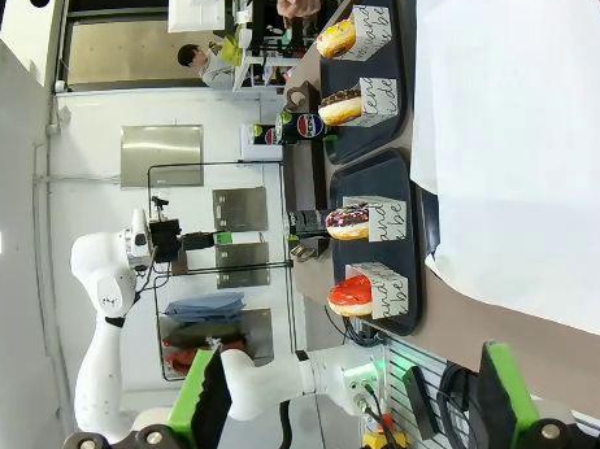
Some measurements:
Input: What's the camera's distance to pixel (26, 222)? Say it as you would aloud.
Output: Three hundred one centimetres
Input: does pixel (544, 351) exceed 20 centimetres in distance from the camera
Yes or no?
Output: Yes
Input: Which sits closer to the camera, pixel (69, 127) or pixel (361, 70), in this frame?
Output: Pixel (361, 70)
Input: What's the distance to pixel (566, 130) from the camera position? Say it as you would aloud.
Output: Thirty-one centimetres
